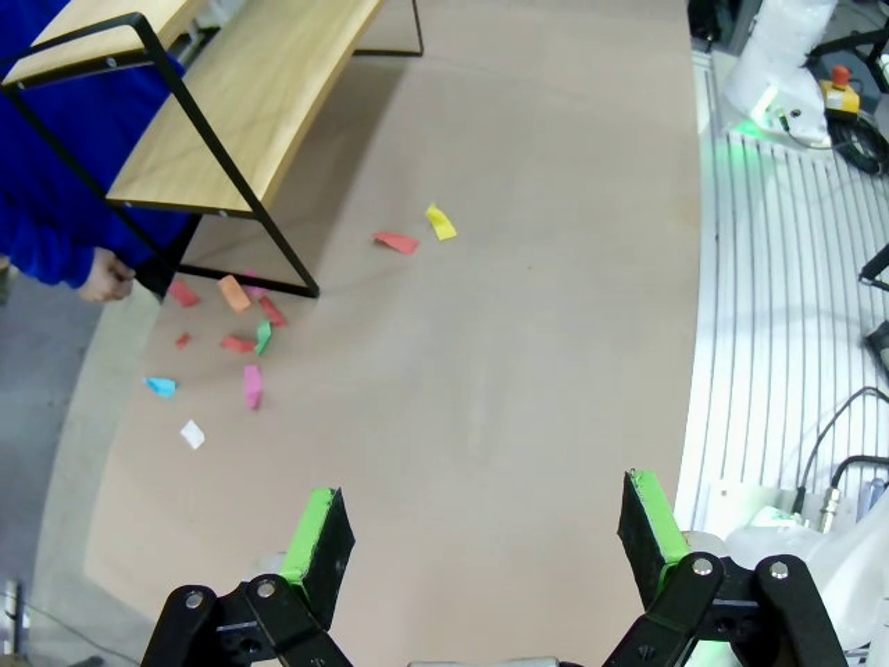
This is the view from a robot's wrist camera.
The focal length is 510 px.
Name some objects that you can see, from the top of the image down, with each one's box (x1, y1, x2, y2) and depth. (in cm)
- wooden shelf: [108, 0, 382, 213], 43.8 cm
- yellow paper scrap: [426, 203, 457, 240], 54.2 cm
- red paper scrap: [374, 232, 419, 256], 53.9 cm
- orange paper scrap: [218, 275, 251, 313], 53.5 cm
- red paper scrap: [168, 279, 200, 308], 54.9 cm
- red paper scrap: [260, 296, 288, 327], 52.5 cm
- green paper scrap: [256, 320, 272, 356], 51.6 cm
- red paper scrap: [221, 336, 256, 353], 51.8 cm
- pink paper scrap: [244, 364, 263, 410], 50.0 cm
- green paper scrap: [143, 378, 176, 399], 50.5 cm
- white paper scrap: [181, 420, 206, 450], 48.7 cm

